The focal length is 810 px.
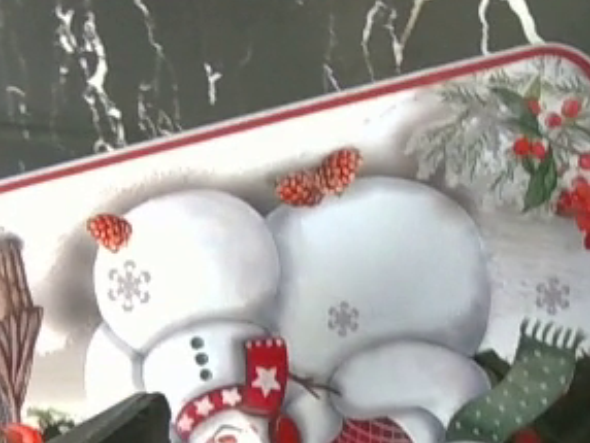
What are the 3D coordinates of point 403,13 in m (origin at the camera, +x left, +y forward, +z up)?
(-0.036, 0.267, 0.067)

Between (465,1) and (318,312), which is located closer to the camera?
(318,312)

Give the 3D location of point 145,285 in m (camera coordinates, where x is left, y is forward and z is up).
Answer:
(0.030, 0.170, -0.013)

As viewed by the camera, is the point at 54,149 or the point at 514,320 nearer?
the point at 514,320

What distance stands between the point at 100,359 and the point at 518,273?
0.092 meters

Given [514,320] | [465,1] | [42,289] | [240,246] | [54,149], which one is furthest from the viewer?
[54,149]

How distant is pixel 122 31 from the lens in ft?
1.248

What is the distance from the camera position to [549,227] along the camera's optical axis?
0.131m

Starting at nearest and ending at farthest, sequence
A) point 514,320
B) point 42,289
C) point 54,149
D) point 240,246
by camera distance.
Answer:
point 514,320 < point 240,246 < point 42,289 < point 54,149

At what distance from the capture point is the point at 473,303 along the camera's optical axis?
13.9cm

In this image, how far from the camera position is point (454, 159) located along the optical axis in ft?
0.458

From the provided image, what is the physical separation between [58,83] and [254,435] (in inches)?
11.97

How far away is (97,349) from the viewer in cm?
17.7

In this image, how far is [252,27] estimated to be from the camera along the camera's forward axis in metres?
0.319

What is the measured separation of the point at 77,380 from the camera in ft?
0.589

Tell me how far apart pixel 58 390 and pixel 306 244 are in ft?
0.227

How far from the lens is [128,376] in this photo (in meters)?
0.172

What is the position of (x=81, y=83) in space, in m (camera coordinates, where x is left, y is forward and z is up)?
(0.099, 0.406, 0.064)

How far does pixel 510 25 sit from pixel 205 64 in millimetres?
141

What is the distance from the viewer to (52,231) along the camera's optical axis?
0.183 meters

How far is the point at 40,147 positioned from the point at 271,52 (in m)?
0.174

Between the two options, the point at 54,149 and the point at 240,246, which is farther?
the point at 54,149

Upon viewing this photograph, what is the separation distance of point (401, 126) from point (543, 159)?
2.6 cm
